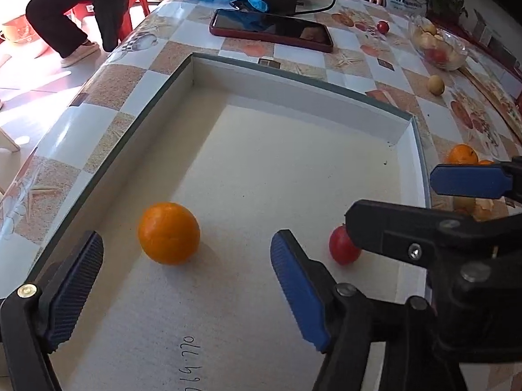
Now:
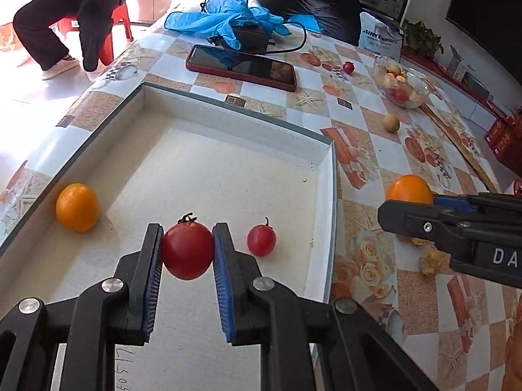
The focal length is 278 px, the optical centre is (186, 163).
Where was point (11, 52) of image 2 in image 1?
[28, 44]
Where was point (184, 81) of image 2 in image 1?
[210, 47]
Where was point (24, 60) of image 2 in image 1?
[42, 50]
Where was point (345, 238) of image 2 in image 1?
hidden
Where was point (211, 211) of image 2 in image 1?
[254, 190]
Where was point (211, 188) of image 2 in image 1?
[252, 164]
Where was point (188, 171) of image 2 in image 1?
[223, 144]
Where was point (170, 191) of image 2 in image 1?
[204, 170]
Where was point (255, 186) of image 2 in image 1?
[302, 158]
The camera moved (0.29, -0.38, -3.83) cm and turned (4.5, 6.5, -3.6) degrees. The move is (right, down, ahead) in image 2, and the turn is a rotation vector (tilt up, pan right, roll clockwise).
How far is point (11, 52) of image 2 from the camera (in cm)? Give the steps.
Match in image 1: (28, 44)
Lens distortion: too large to triangulate
Depth by eye ≈ 136.7 cm
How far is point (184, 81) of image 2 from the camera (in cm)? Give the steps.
Match in image 1: (210, 47)
Lens distortion: too large to triangulate
Depth by eye ≈ 35.5 cm
